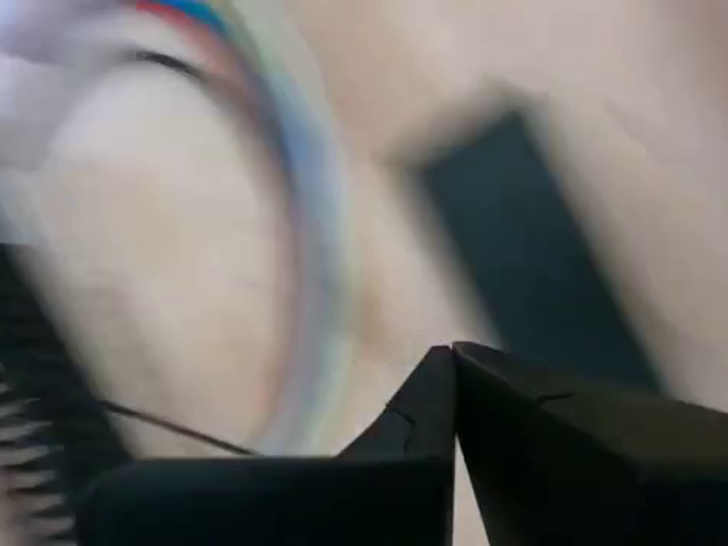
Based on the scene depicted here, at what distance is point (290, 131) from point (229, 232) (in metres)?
0.054

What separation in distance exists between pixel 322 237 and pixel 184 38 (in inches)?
4.35

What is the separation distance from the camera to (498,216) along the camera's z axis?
0.168m

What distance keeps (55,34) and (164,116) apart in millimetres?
84

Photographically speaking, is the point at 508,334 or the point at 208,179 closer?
the point at 508,334

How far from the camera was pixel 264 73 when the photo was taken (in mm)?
206

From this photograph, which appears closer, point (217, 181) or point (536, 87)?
point (536, 87)

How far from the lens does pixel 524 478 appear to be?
65 millimetres

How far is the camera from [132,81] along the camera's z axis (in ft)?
0.789

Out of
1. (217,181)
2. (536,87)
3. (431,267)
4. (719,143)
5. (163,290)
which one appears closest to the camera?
(719,143)

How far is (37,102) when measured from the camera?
10.77 inches

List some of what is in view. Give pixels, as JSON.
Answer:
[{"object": "thin dark strand", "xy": [214, 442]}]

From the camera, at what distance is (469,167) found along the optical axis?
171 millimetres

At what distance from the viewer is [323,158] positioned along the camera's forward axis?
197 millimetres

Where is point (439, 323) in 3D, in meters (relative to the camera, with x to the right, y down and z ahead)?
(0.029, 0.019, 0.183)

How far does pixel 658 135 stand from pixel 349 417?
6.11 inches

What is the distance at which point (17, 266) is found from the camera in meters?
0.299

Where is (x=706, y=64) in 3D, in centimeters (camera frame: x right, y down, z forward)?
(10.0, -6.1, 13.4)
